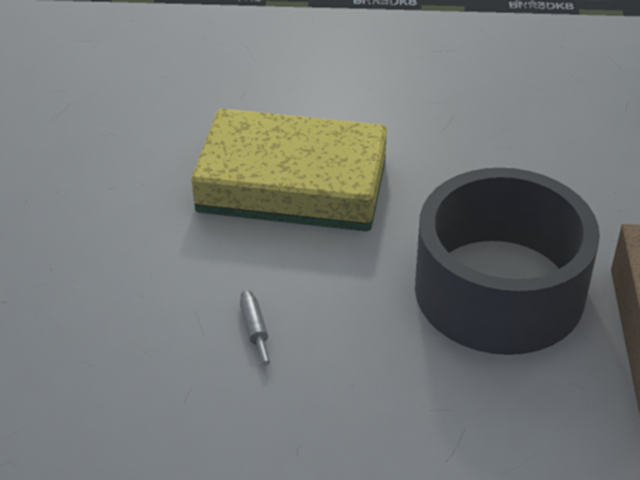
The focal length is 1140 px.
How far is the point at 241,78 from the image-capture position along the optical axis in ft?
2.49

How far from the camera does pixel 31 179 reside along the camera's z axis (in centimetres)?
68.7

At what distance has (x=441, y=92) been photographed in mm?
745

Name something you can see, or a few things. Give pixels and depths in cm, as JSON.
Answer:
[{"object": "plug", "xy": [254, 323], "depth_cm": 58.8}, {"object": "sponge", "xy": [291, 169], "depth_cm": 64.9}]

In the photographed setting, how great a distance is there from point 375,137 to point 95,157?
174 millimetres

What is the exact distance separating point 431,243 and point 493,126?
170 mm

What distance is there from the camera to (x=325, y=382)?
0.57 metres

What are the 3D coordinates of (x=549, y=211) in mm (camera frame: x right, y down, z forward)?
(124, -15, 614)

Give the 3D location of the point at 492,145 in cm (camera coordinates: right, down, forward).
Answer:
(10.7, -5.9, 70.6)

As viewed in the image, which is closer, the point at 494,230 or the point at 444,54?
the point at 494,230

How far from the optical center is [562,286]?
1.827ft

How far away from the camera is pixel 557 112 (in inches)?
28.70

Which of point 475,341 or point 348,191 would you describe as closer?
point 475,341

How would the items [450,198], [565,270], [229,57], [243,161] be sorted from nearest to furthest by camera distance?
[565,270] < [450,198] < [243,161] < [229,57]

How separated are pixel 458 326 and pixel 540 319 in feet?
0.14

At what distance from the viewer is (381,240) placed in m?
0.65

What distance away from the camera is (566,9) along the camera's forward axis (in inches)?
81.46

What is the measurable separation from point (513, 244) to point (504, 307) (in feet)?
0.29
